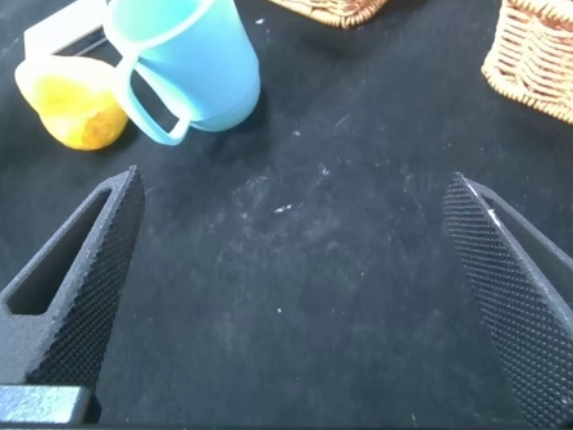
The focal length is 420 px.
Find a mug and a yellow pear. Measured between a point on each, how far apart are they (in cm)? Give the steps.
Mug: at (172, 1), depth: about 28.1 cm
Yellow pear: at (64, 84), depth: about 30.1 cm
Gap in the image plane: about 9.6 cm
Depth gap = 30.1 - 28.1 = 2.0 cm
Straight-line distance = sqrt(gap in the image plane^2 + depth gap^2) = sqrt(9.6^2 + 2.0^2) = 9.8 cm
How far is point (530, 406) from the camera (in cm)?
8.6
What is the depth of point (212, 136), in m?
0.314
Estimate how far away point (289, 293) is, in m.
0.242
